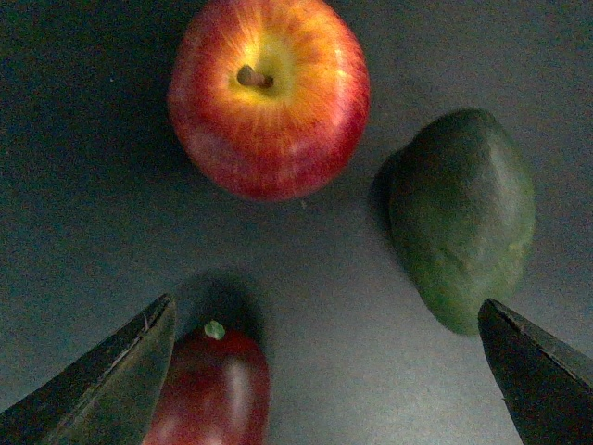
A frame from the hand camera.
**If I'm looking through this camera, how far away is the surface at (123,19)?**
0.192 metres.

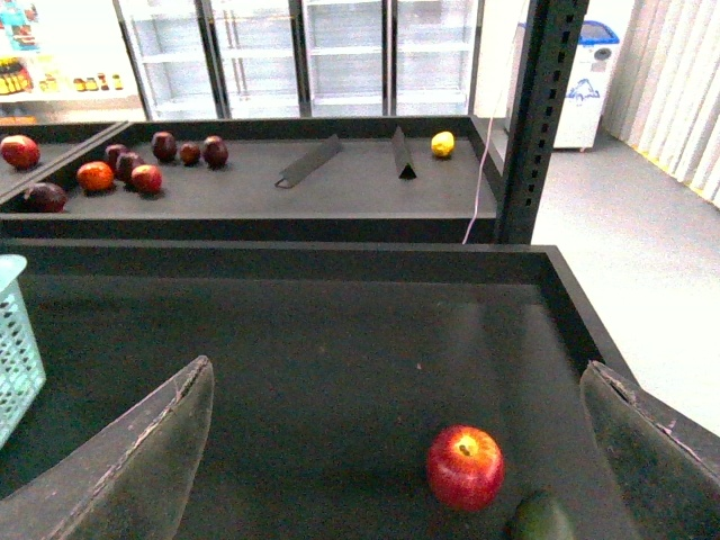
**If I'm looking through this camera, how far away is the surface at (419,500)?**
0.481 metres.

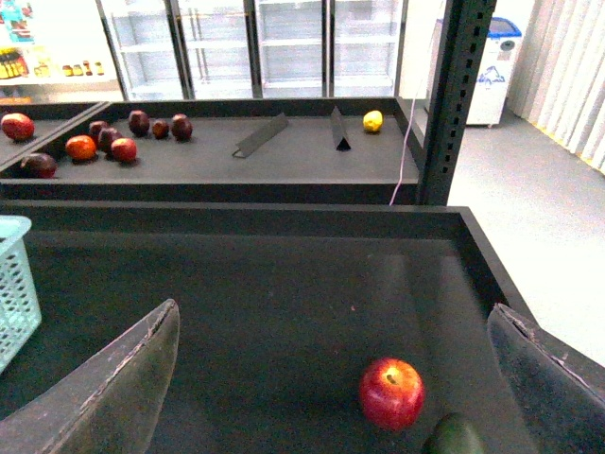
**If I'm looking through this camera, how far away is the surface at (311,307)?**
0.651 metres.

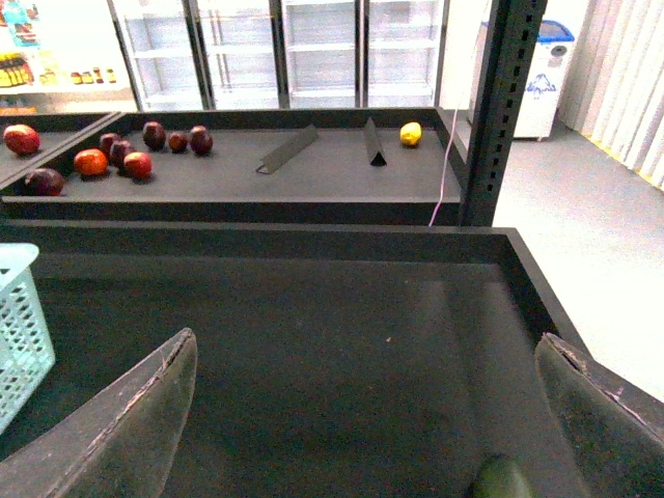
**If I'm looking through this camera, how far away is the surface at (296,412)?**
0.539 metres.

